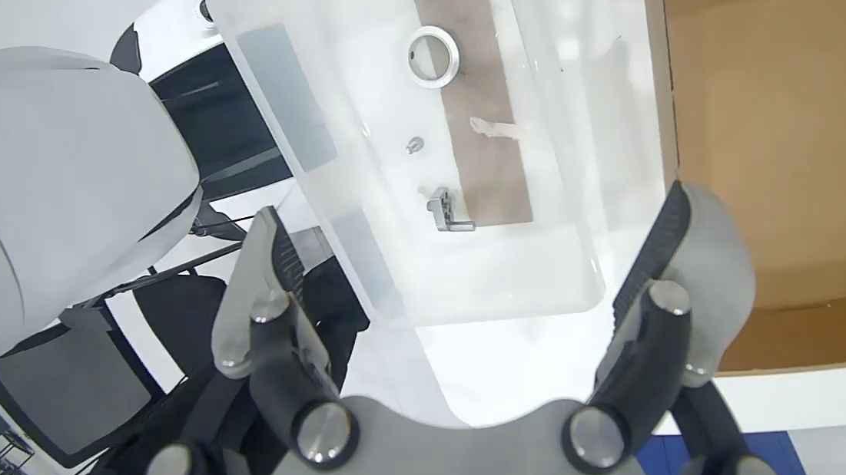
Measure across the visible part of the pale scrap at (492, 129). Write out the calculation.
Actual span ≈ 4.5 cm
Edge pixels: (470, 125), (521, 134)
Apparent span = √((521 − 470)² + (134 − 125)²) = 52 px
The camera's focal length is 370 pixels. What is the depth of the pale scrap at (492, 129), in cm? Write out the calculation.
Distance = focal length × actual span / apparent span = 370 × 4.5 / 52 = 32.0 cm
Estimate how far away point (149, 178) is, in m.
0.339
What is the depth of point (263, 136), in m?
0.801
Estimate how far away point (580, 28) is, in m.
0.281
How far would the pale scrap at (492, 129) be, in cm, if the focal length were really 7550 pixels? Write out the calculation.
Distance = focal length × actual span / apparent span = 7550 × 4.5 / 52 = 653.4 cm
